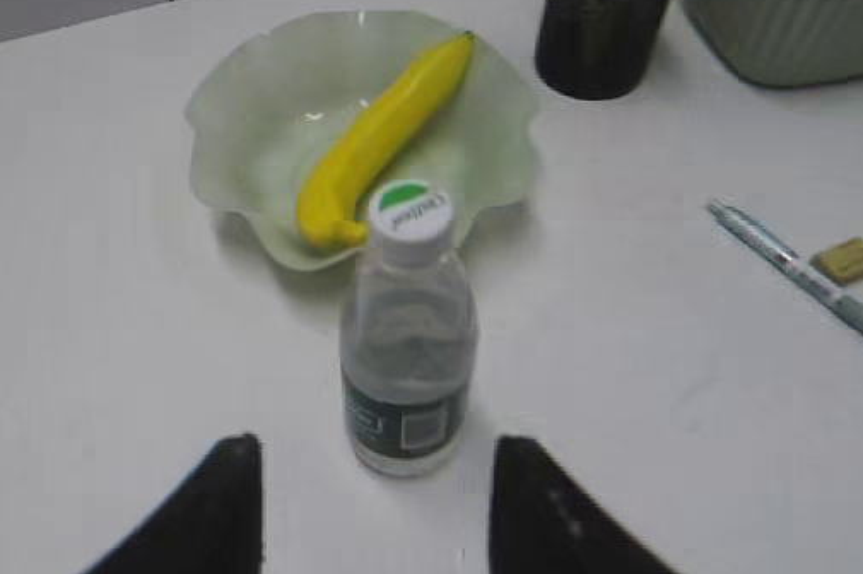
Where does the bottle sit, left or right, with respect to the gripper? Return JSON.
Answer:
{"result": "right"}
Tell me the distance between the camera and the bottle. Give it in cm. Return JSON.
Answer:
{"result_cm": 32.6}
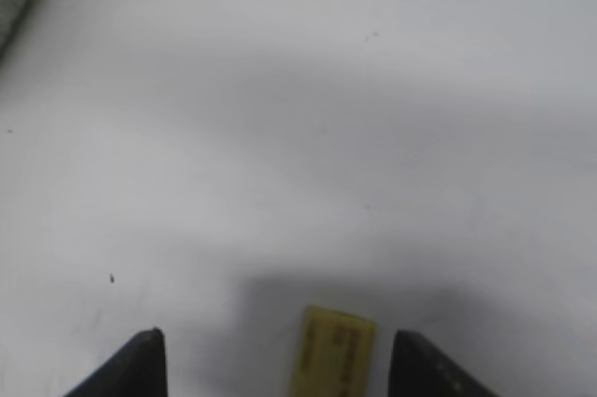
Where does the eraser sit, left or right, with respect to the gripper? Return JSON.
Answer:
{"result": "right"}
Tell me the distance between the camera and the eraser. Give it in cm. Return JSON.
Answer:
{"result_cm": 15.5}
